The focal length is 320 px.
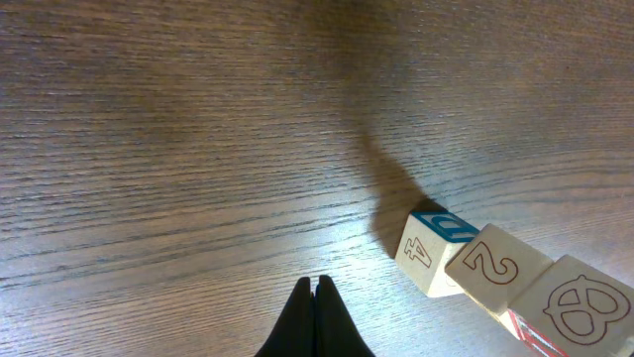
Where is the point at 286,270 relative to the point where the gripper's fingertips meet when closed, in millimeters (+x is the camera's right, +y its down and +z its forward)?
(-14, 9, 55)

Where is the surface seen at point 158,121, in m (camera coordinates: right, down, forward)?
(-0.052, -0.019, 0.106)

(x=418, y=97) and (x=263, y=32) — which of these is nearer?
(x=263, y=32)

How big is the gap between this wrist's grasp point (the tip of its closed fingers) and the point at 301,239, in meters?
0.05

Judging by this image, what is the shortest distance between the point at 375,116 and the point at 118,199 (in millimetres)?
102

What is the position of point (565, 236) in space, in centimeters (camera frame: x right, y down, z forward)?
(18.4, 4.2, 23.7)

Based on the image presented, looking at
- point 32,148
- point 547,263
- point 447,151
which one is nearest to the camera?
point 32,148

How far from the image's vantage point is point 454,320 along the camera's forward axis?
22.4 cm

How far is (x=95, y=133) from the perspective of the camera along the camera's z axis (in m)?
0.10

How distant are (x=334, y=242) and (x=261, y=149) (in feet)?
0.20

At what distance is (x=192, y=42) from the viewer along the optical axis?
0.330ft

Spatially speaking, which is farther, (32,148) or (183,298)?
(183,298)

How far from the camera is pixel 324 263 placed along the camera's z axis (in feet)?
0.52

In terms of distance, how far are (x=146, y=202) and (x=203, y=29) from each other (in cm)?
6.3

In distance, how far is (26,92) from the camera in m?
0.09

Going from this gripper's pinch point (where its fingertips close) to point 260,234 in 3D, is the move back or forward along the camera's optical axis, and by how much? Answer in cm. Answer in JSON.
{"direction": "forward", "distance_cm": 4.2}

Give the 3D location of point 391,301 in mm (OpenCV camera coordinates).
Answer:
(44, 72, 189)

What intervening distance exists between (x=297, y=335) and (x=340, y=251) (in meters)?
0.10

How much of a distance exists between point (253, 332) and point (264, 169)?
0.09 m

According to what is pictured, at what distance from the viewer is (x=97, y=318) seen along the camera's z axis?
124 millimetres

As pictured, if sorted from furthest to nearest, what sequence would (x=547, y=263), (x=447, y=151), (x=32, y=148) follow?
(x=447, y=151) → (x=547, y=263) → (x=32, y=148)

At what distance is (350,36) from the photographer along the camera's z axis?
119 mm

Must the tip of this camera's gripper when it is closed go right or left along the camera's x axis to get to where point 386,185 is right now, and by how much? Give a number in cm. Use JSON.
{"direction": "right", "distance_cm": 3.4}

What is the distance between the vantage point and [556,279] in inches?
4.57

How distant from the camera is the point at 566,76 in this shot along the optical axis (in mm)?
170
